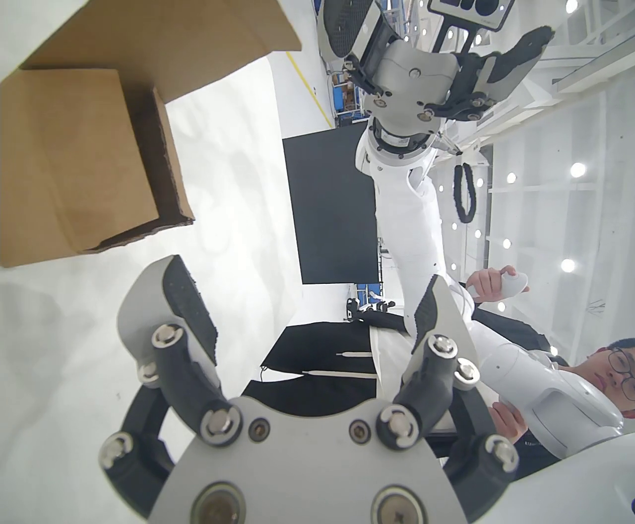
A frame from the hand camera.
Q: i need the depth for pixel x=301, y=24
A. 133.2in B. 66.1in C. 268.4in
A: A
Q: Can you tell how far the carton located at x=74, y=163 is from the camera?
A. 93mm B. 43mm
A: A
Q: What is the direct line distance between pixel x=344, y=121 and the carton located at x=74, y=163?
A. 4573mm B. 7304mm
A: B
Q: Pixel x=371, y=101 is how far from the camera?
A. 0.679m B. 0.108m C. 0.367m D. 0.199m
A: D
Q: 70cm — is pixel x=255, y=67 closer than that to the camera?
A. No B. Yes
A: B
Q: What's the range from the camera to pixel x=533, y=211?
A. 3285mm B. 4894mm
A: B
